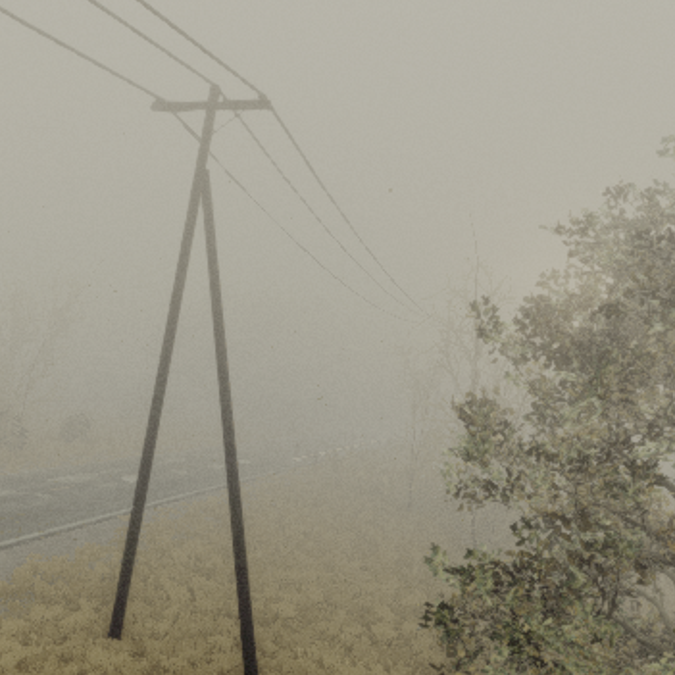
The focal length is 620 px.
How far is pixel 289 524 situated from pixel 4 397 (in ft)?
58.8

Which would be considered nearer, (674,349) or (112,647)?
(674,349)

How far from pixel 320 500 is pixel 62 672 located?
20395 millimetres

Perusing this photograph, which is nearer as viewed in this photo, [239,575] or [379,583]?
[239,575]

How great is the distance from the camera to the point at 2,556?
650 inches

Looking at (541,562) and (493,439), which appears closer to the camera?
(541,562)

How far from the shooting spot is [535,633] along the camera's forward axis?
27.4 ft

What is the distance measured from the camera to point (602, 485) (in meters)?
9.55

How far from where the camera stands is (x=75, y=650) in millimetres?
11672

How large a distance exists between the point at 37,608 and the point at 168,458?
2376cm

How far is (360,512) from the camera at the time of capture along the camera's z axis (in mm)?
30463

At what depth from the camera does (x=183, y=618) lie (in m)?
14.4

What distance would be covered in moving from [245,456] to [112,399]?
3453cm

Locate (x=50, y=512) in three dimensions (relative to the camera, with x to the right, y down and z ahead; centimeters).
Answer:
(-1066, 657, 2109)

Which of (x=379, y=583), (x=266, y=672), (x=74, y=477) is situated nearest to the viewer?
(x=266, y=672)

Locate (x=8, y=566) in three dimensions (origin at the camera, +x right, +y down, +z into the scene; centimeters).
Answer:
(-942, 660, 1593)

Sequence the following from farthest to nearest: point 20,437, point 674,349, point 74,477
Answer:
1. point 20,437
2. point 74,477
3. point 674,349

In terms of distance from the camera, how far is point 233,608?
49.3 feet
